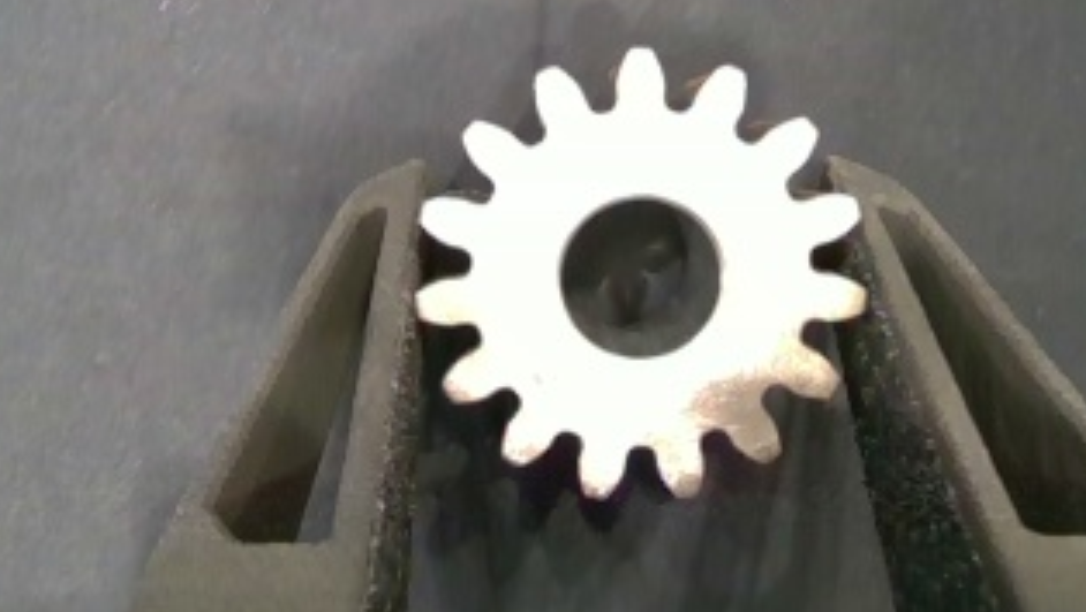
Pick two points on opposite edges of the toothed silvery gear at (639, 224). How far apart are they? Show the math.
True size ≈ 3.7 cm
Endpoints: (639, 50), (639, 447)
Size in the image = 447 − 50 = 397 px
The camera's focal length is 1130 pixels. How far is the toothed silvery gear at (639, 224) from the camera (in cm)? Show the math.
Depth = focal length × true size / size in the image = 1130 × 3.7 / 397 = 10.5 cm
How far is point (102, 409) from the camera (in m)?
0.132
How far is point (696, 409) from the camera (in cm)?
10.3
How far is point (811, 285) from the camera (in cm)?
10.3
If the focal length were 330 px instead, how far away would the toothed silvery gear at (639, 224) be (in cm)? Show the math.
Depth = focal length × true size / size in the image = 330 × 3.7 / 397 = 3.1 cm
